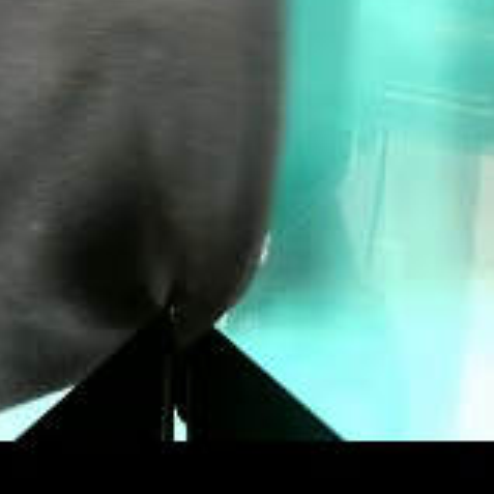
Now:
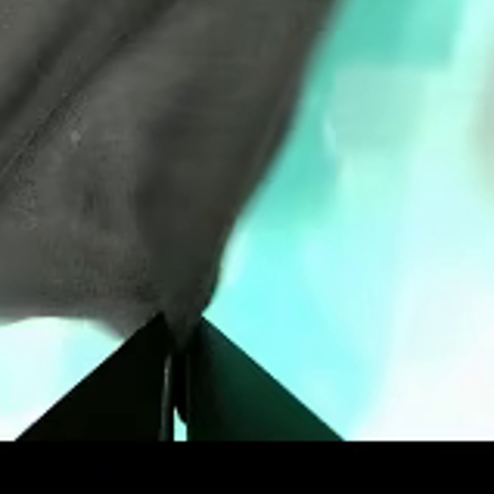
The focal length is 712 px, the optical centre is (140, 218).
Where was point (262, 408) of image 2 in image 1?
on the gripper
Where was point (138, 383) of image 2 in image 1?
on the gripper
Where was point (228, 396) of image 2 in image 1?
on the gripper
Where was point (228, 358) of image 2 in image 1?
on the gripper
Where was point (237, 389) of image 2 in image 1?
on the gripper
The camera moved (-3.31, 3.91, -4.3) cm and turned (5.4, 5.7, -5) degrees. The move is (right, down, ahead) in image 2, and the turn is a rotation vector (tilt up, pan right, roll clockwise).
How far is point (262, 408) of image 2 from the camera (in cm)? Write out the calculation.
In image 1: it moves with the camera, so can't triangulate
Depth ≈ 11.4 cm
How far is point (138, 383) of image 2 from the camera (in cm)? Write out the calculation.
In image 1: it moves with the camera, so can't triangulate
Depth ≈ 12.5 cm
